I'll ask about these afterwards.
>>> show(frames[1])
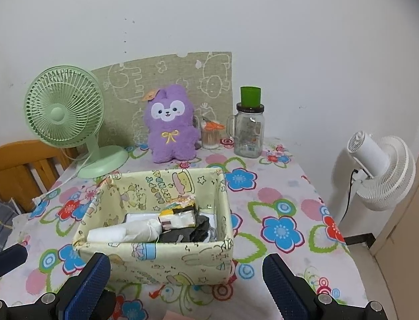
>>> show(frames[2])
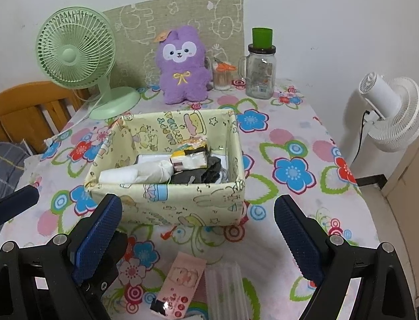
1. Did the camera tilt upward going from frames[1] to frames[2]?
no
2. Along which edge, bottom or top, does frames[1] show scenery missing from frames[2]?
top
